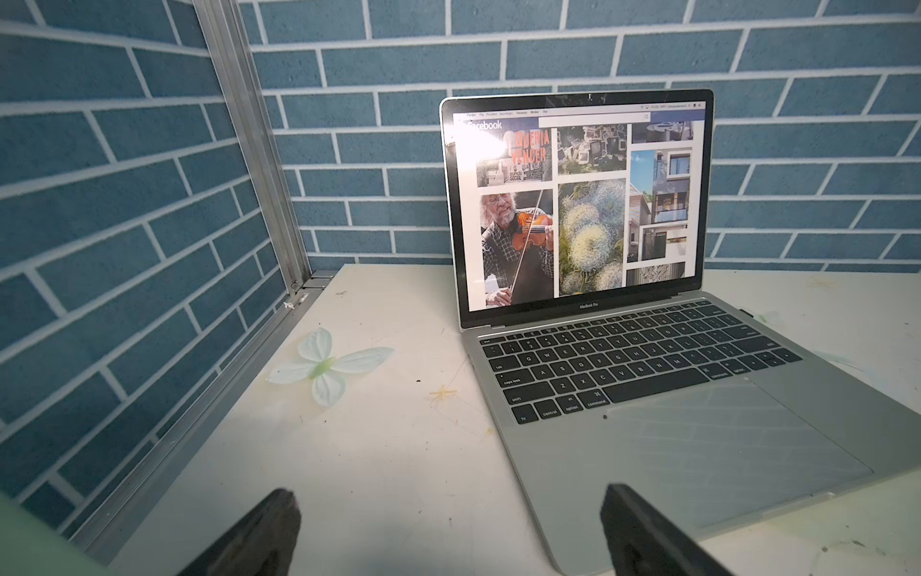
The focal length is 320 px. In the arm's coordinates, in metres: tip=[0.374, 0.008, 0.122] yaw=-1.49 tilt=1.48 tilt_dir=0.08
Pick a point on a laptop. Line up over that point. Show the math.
Laptop: pixel (638, 385)
Spot straight below the gripper: below the image
Error right in the image ≈ 0.160 m
Error up in the image ≈ 0.148 m
Image right, in the arm's axes = (cos(yaw), sin(yaw)) = (cos(-1.49), sin(-1.49)) = (0.081, -0.997)
Image up, in the arm's axes = (-sin(yaw), cos(yaw)) = (0.997, 0.081)
Move = error right × image right + error up × image up = 0.160 × (0.081, -0.997) + 0.148 × (0.997, 0.081) = (0.161, -0.148) m
Target = tip + move = (0.374, 0.008) + (0.161, -0.148) = (0.535, -0.140) m
Length of the move = √(0.161² + (-0.148)²) = 0.219 m
Lined up to begin with (within 0.02 m)? 0.219 ≥ 0.02, so no
